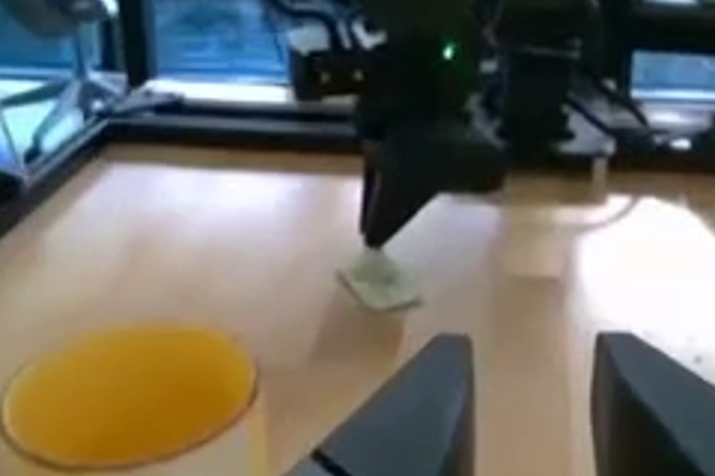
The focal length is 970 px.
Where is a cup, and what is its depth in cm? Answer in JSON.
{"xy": [129, 412], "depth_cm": 35.5}
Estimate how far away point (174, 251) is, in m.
0.645
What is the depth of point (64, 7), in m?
2.695
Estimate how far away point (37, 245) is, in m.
0.649
